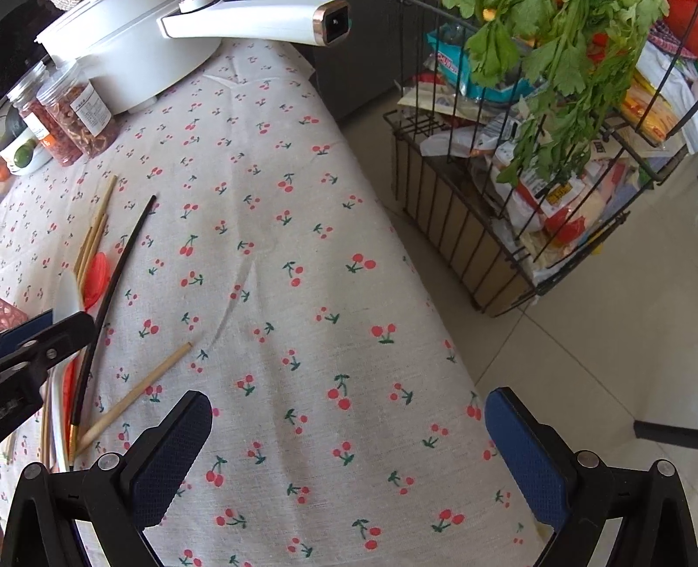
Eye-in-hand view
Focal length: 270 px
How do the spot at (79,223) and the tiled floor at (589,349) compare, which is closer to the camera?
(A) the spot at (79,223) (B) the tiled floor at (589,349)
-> A
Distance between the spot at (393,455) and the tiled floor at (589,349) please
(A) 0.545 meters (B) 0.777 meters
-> A
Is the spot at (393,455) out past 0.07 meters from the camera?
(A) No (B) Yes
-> B
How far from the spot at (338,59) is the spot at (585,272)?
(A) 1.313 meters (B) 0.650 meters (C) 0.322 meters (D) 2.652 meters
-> B
